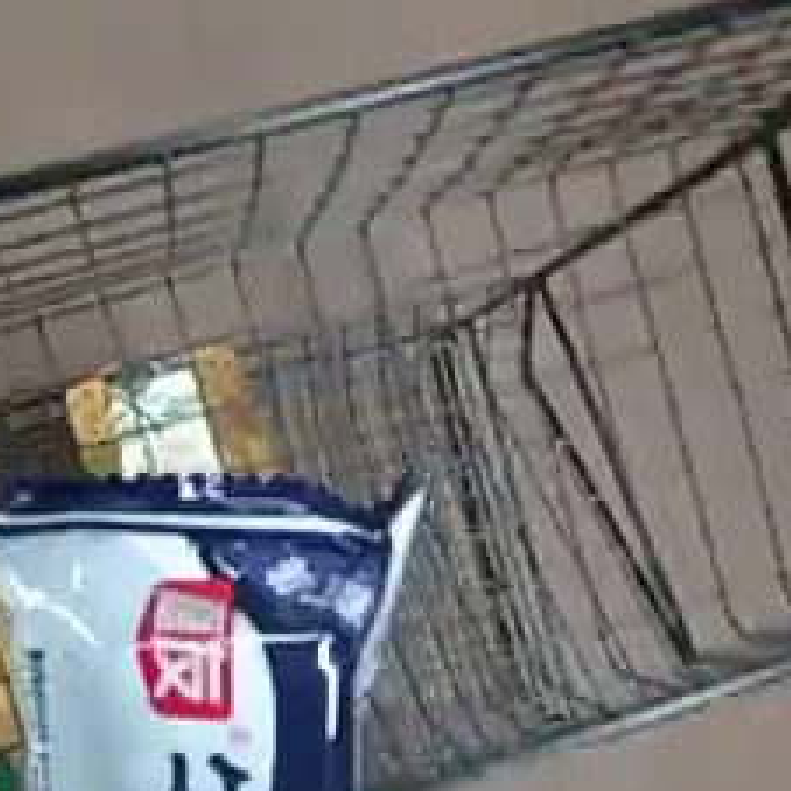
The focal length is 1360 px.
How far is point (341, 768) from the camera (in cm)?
12.2
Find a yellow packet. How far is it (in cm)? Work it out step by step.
Location: (187, 407)
Edges: (68, 411), (257, 411)
Size in pixels = 257 - 68 = 189 px
Real size ≈ 5.9 cm
Depth = focal length × real size / size in pixels = 1360 × 5.9 / 189 = 42.5 cm
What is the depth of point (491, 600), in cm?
62.5
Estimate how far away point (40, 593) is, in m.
0.120
